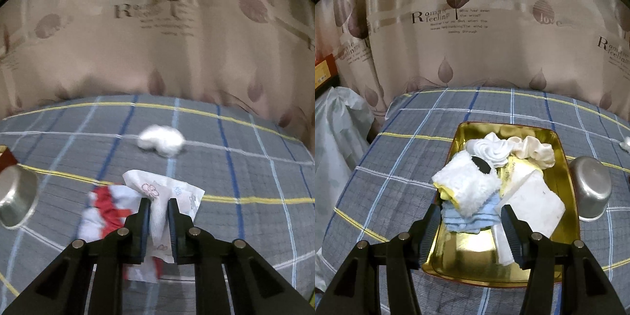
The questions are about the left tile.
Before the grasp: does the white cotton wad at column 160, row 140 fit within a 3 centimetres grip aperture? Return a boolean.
false
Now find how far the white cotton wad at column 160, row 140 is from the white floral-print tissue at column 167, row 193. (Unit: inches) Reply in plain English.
From the white floral-print tissue at column 167, row 193 to the white cotton wad at column 160, row 140 it is 4.8 inches.
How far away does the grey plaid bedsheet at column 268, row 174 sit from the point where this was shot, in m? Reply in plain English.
The distance from the camera to the grey plaid bedsheet at column 268, row 174 is 0.226 metres.
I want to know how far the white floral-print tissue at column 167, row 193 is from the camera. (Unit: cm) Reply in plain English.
In this image, the depth of the white floral-print tissue at column 167, row 193 is roughly 12.8 centimetres.
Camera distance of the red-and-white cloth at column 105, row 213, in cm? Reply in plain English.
From the lens, the red-and-white cloth at column 105, row 213 is about 14.8 centimetres away.
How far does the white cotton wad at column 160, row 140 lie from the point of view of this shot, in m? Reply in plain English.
Measured from the camera, the white cotton wad at column 160, row 140 is 0.232 metres away.
